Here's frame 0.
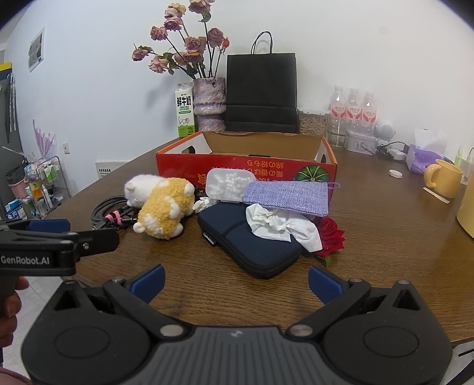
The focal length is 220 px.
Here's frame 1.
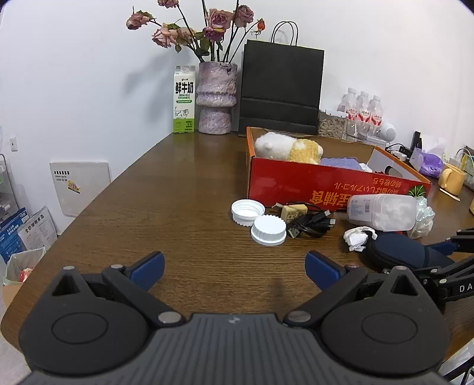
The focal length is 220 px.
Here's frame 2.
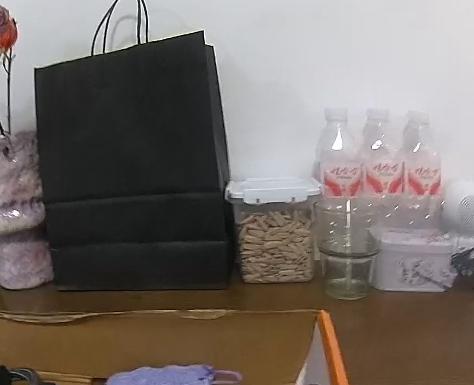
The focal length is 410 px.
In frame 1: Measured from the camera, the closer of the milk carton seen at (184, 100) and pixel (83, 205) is the milk carton seen at (184, 100).
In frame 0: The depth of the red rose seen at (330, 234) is 0.242 m.
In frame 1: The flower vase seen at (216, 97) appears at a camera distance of 0.634 m.
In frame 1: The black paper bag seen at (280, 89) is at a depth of 0.625 m.
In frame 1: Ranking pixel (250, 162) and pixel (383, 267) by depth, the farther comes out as pixel (250, 162).
